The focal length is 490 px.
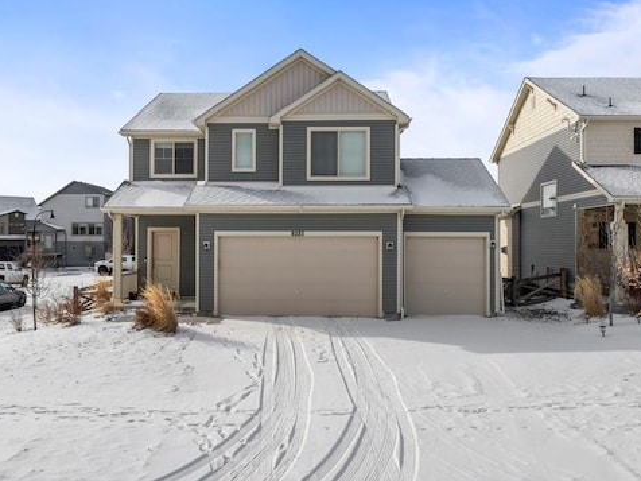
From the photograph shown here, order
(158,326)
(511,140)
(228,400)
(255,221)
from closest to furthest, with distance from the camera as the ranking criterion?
(228,400), (158,326), (255,221), (511,140)

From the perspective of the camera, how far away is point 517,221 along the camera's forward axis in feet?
80.1

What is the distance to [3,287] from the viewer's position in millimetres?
18766

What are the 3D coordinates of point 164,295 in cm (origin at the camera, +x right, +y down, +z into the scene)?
(-392, 139, 1210)

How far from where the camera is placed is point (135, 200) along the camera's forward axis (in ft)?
52.5

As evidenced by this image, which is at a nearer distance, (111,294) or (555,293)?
(111,294)

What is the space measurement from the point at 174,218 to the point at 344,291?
7220 mm

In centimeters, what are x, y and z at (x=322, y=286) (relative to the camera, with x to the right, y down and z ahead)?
(5, 137, 1464)

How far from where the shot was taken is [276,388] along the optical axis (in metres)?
7.97

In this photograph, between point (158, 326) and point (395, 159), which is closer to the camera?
point (158, 326)

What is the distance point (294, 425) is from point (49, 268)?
44.9 m

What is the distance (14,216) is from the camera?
53427mm

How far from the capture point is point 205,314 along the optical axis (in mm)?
14412

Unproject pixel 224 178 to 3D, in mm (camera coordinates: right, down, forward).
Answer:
(-3143, -2018, 15760)

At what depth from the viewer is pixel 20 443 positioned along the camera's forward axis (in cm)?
542

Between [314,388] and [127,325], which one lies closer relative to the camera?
[314,388]

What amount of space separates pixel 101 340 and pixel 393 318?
7853 mm

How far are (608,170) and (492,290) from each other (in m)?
7.13

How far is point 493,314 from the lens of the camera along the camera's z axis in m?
15.2

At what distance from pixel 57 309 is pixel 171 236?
5284 millimetres

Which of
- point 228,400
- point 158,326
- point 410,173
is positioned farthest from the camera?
point 410,173

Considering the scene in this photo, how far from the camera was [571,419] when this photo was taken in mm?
6756

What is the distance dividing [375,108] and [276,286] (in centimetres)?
629
